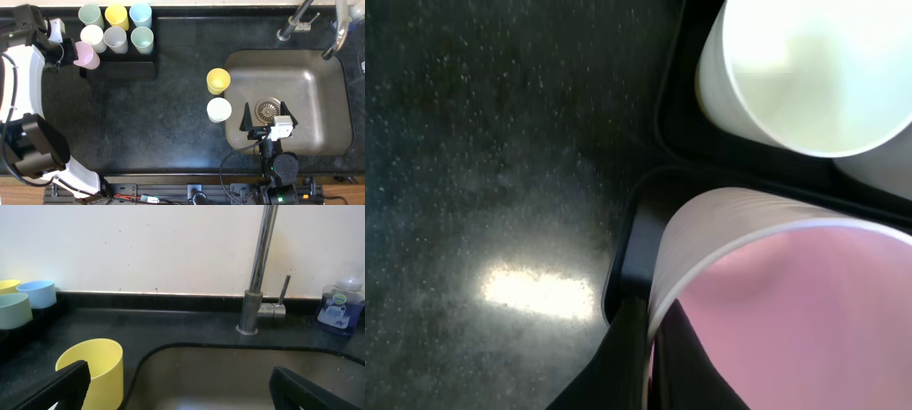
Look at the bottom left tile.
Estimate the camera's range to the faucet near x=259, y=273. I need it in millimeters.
That's 363 mm.
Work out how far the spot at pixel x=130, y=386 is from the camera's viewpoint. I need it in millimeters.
It's 288 mm away.
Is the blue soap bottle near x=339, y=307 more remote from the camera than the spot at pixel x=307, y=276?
No
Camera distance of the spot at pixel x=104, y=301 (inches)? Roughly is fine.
Estimated at 20 in.
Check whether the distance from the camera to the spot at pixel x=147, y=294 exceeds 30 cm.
Yes
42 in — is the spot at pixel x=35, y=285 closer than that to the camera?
Yes
